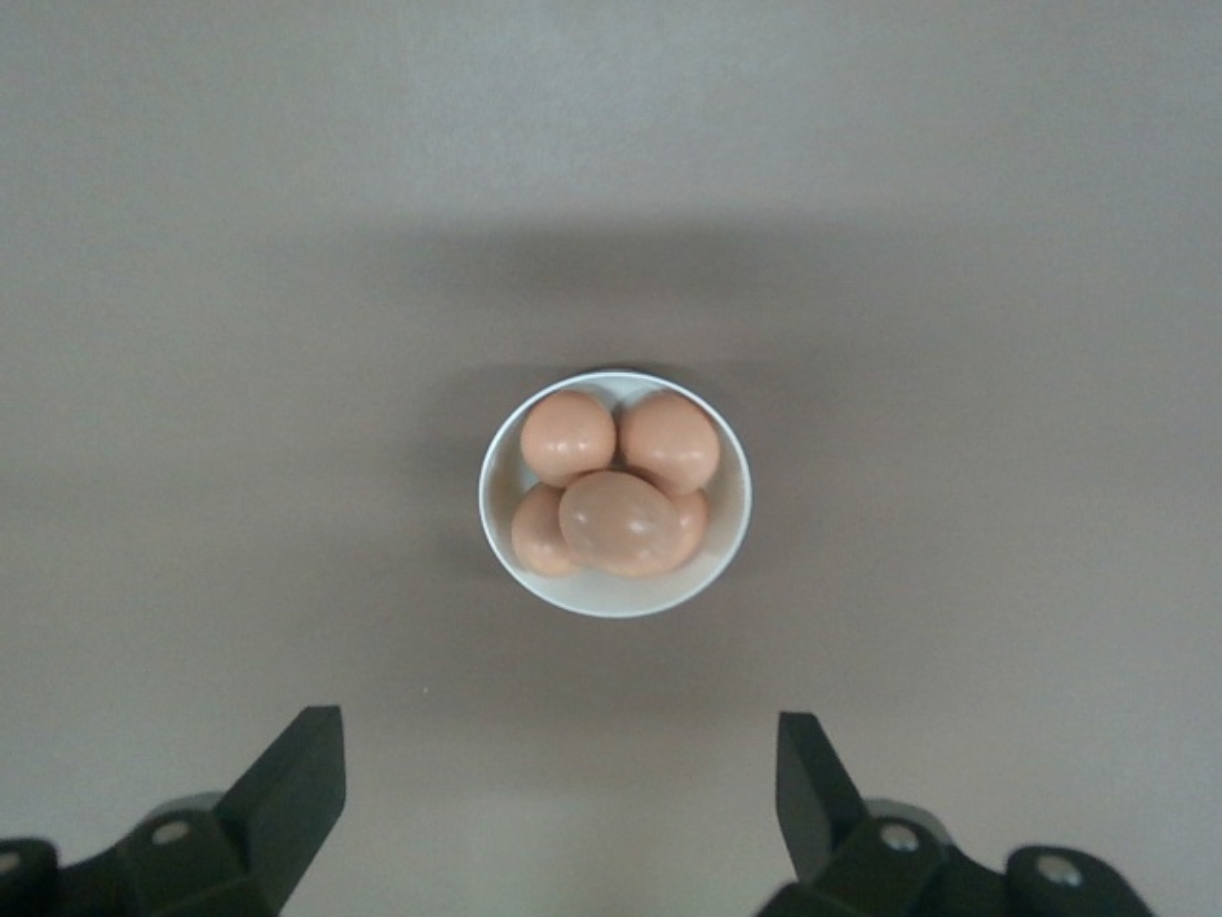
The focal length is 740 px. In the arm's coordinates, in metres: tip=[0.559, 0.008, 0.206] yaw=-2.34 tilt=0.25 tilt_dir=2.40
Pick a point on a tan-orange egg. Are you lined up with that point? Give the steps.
Tan-orange egg: at (621, 530)
Going straight down, the gripper lands at: (582, 475)
Offset right in the picture ≈ 0.016 m
Offset up in the picture ≈ -0.019 m
Picture right, in the arm's axes = (cos(yaw), sin(yaw)) = (cos(-2.34), sin(-2.34)) = (-0.696, -0.718)
Picture up, in the arm's axes = (-sin(yaw), cos(yaw)) = (0.718, -0.696)
Move = offset right · picture right + offset up · picture up = 0.016 · (-0.696, -0.718) + (-0.019) · (0.718, -0.696) = (-0.025, 0.002) m
New position = tip + move = (0.559, 0.008) + (-0.025, 0.002) = (0.534, 0.010) m
Length of the move = √((-0.025)² + 0.002²) = 0.025 m
Lined up (within 0.02 m)? 0.025 ≥ 0.02, so no
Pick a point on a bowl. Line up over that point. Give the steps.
Bowl: at (596, 593)
Going straight down, the gripper lands at: (582, 475)
Offset right in the picture ≈ 0.005 m
Offset up in the picture ≈ -0.068 m
Picture right, in the arm's axes = (cos(yaw), sin(yaw)) = (cos(-2.34), sin(-2.34)) = (-0.696, -0.718)
Picture up, in the arm's axes = (-sin(yaw), cos(yaw)) = (0.718, -0.696)
Move = offset right · picture right + offset up · picture up = 0.005 · (-0.696, -0.718) + (-0.068) · (0.718, -0.696) = (-0.052, 0.044) m
New position = tip + move = (0.559, 0.008) + (-0.052, 0.044) = (0.507, 0.052) m
Length of the move = √((-0.052)² + 0.044²) = 0.068 m
Lined up already (within 0.02 m)? 0.068 ≥ 0.02, so no
